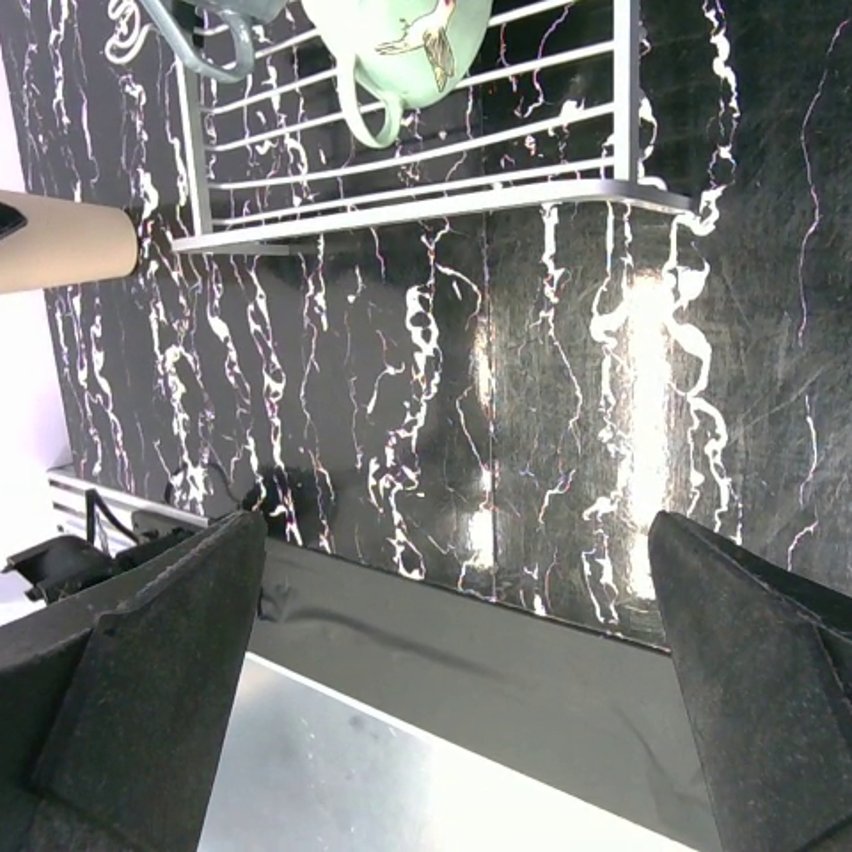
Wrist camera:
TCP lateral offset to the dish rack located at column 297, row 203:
Left 4.5 inches.
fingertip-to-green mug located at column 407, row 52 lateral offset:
Left 0.9 inches.
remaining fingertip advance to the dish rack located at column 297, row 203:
14.1 inches.
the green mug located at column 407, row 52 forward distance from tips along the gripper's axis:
9.9 inches.
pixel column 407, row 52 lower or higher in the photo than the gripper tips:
Higher.
